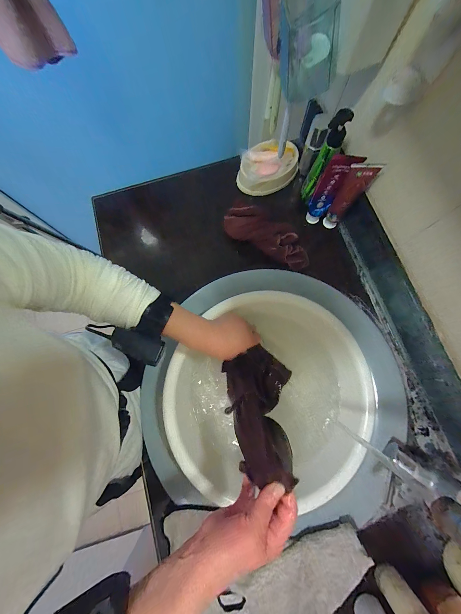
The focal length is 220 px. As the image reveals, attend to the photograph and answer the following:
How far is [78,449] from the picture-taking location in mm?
227

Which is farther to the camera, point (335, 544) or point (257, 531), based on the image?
point (335, 544)

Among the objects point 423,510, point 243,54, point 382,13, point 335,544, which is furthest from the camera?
point 243,54

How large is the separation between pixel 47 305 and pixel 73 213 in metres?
0.958

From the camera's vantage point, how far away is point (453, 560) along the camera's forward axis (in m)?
0.348

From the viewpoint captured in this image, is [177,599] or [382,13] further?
[382,13]

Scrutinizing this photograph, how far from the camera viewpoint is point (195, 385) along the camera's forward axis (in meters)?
0.470

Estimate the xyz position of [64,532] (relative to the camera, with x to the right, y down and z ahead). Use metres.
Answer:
(-0.149, 0.203, 0.200)

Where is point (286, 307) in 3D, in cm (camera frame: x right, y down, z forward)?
(11.1, 0.1, 43.8)

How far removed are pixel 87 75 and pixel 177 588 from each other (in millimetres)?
965

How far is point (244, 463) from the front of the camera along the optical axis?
1.029 ft

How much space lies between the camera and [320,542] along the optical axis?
346 mm

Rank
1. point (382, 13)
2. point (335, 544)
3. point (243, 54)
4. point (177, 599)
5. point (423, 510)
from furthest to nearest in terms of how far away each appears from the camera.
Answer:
point (243, 54) > point (423, 510) > point (335, 544) > point (382, 13) > point (177, 599)

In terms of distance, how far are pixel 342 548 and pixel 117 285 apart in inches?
20.20

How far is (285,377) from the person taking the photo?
1.511 ft

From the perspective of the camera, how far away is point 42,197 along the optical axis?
2.694 feet

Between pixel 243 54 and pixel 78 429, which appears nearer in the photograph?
pixel 78 429

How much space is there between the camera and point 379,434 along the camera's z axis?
1.278 feet

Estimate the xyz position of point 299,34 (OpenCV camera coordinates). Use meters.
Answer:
(0.089, -0.350, 0.285)

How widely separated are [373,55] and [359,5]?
73 millimetres

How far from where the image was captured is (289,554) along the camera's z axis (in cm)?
34.4

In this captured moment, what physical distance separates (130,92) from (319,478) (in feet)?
3.474

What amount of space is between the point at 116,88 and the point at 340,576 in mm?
1175
